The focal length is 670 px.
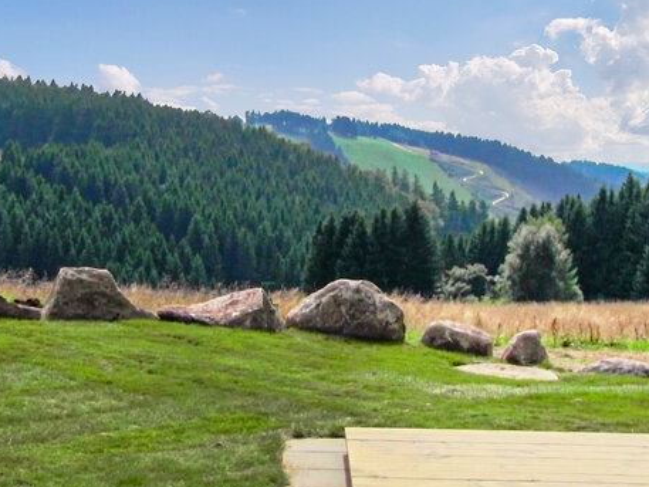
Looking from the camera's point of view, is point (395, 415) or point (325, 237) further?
point (325, 237)

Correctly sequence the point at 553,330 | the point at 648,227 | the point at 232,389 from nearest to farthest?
the point at 232,389 → the point at 553,330 → the point at 648,227

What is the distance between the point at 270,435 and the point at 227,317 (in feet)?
18.7

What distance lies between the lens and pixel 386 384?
28.1 feet

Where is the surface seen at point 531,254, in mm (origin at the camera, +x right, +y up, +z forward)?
(14317, -793, 47022)

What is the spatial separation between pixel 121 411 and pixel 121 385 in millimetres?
877

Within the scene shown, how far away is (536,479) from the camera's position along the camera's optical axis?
4197 millimetres

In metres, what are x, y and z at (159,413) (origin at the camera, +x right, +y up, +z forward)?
(-1.58, -1.63, 6.40)

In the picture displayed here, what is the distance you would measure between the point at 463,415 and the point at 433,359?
413cm

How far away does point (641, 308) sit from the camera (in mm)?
22271

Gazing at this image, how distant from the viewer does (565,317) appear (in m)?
18.4

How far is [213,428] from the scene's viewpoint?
6077 mm

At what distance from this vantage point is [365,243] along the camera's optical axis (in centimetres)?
5978

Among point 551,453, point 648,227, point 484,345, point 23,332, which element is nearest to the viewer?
point 551,453

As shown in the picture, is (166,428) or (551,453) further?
(166,428)

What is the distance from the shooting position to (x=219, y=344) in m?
9.99

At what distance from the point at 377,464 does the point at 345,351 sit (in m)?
6.57

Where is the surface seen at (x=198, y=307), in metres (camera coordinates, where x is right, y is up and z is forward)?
(-2.24, -1.13, 11.86)

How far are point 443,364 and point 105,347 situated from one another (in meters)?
5.18

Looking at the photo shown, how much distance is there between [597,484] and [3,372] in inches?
238

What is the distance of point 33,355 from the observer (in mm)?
8088

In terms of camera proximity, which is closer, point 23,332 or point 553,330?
point 23,332

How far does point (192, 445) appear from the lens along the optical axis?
5.59m
